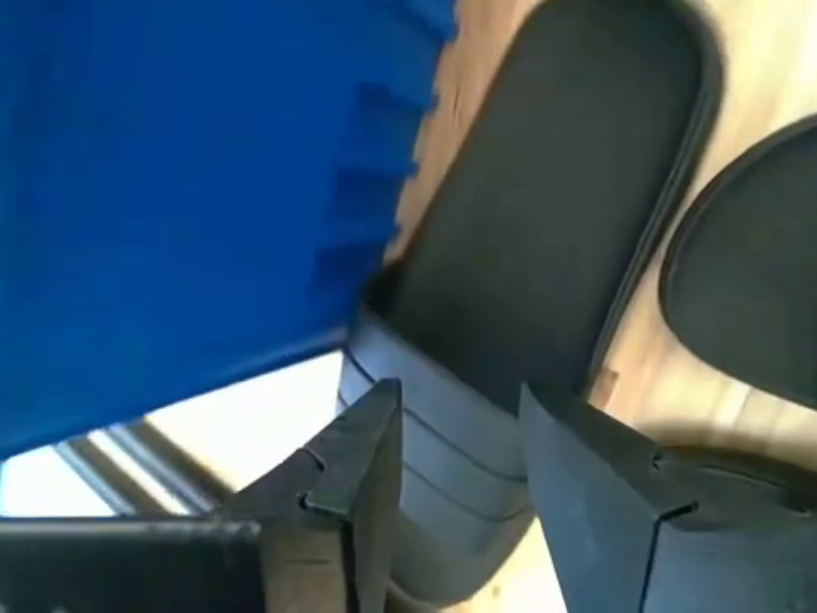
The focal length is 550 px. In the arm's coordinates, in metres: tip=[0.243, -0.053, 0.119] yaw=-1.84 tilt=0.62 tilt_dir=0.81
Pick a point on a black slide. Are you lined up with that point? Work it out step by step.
Black slide: pixel (445, 452)
Where the gripper would land if it went straight down: (610, 344)
Offset right in the image ~ -0.050 m
Offset up in the image ~ -0.038 m
Image right, in the arm's axes = (cos(yaw), sin(yaw)) = (cos(-1.84), sin(-1.84)) = (-0.266, -0.964)
Image up, in the arm's axes = (-sin(yaw), cos(yaw)) = (0.964, -0.266)
Move = offset right * image right + offset up * image up = -0.050 * (-0.266, -0.964) + (-0.038) * (0.964, -0.266) = (-0.023, 0.058) m
Goal = tip + move = (0.243, -0.053) + (-0.023, 0.058) = (0.220, 0.005) m
Length of the move = sqrt((-0.023)**2 + 0.058**2) = 0.062 m
Lined up (within 0.02 m)? 0.062 >= 0.02, so no
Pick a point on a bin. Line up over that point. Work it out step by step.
Bin: pixel (130, 203)
Where the gripper would land if it went straight down: (610, 344)
Offset right in the image ~ -0.085 m
Offset up in the image ~ 0.045 m
Image right, in the arm's axes = (cos(yaw), sin(yaw)) = (cos(-1.84), sin(-1.84)) = (-0.266, -0.964)
Image up, in the arm's axes = (-sin(yaw), cos(yaw)) = (0.964, -0.266)
Move = offset right * image right + offset up * image up = -0.085 * (-0.266, -0.964) + 0.045 * (0.964, -0.266) = (0.066, 0.070) m
Goal = tip + move = (0.243, -0.053) + (0.066, 0.070) = (0.309, 0.017) m
Length of the move = sqrt(0.066**2 + 0.070**2) = 0.096 m
Lined up before moving (within 0.02 m)? 0.096 >= 0.02, so no
